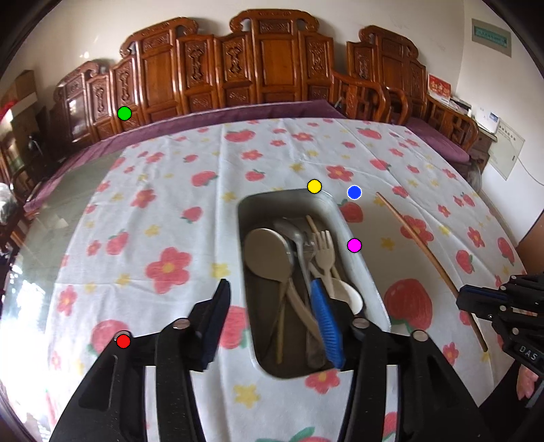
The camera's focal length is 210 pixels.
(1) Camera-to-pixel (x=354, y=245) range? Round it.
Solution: 8 inches
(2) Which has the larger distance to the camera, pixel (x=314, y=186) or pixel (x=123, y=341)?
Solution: Pixel (x=314, y=186)
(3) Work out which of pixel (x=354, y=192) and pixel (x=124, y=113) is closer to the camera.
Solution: Pixel (x=354, y=192)
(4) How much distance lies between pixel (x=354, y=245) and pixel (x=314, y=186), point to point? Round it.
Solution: 7 inches
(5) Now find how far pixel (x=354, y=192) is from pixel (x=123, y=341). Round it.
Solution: 15 inches
